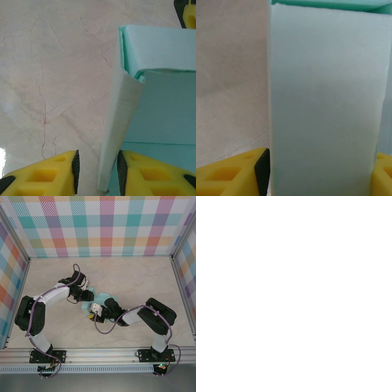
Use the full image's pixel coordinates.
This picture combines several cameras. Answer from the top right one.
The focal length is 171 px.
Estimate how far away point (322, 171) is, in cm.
6.5
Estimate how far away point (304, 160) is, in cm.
6.4
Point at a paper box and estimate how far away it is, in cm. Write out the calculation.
Location: (328, 96)
Edges: (268, 92), (384, 93)
Span in pixels = √((384 − 268)² + (93 − 92)²) = 116 px
Actual span ≈ 4.1 cm
Distance = focal length × actual span ÷ span in pixels = 171 × 4.1 ÷ 116 = 6.0 cm
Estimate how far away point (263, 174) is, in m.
0.08
